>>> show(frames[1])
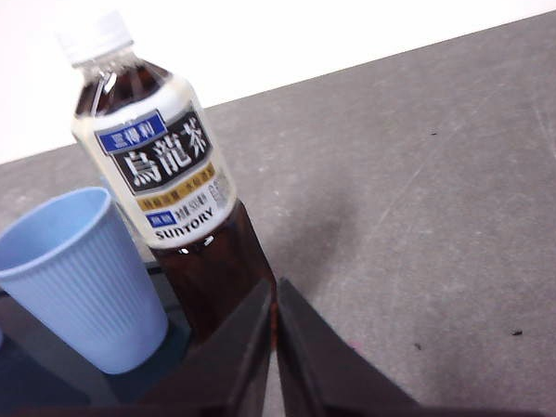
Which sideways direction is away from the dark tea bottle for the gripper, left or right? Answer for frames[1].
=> Right.
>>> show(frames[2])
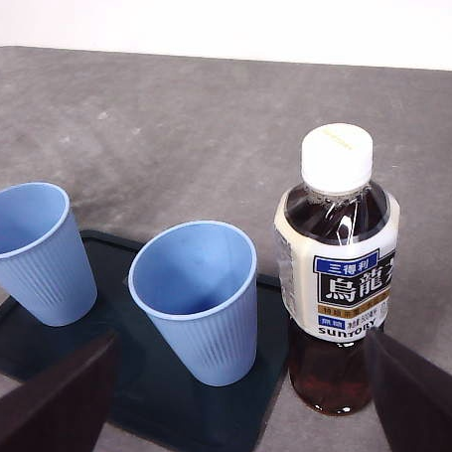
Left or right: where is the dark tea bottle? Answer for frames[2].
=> Right.
